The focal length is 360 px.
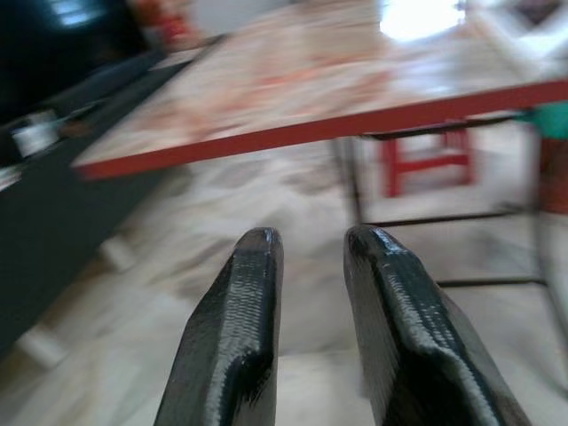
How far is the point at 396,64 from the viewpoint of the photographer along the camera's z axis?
1.153 feet

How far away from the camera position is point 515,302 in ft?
2.91

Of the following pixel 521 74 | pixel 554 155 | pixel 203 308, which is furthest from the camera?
pixel 554 155

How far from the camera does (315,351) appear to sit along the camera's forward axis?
36.57 inches

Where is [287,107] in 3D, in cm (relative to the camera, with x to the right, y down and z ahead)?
(0.1, -9.5, 33.2)

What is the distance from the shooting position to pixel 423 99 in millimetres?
269

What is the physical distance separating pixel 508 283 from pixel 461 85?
732 millimetres

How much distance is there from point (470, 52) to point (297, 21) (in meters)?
0.49

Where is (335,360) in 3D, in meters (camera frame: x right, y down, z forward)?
(0.121, 0.373, 0.895)

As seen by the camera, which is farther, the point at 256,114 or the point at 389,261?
the point at 256,114

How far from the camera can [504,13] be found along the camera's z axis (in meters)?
0.36

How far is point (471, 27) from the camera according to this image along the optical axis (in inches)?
15.00

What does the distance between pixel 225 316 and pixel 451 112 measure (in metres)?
0.26

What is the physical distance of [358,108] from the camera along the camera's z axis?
0.945 feet

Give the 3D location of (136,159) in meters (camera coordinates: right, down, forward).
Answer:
(-0.144, -0.049, 0.345)

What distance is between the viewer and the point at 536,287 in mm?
902

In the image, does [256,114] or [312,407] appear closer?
[256,114]

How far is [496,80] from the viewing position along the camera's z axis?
0.26 metres

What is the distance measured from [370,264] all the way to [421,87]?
0.26 meters

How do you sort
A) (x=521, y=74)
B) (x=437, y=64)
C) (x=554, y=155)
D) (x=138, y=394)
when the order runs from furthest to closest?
(x=138, y=394)
(x=554, y=155)
(x=437, y=64)
(x=521, y=74)

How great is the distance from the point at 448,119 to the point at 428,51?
0.12 metres

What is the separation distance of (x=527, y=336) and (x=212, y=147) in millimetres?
862

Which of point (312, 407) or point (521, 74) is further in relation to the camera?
point (312, 407)
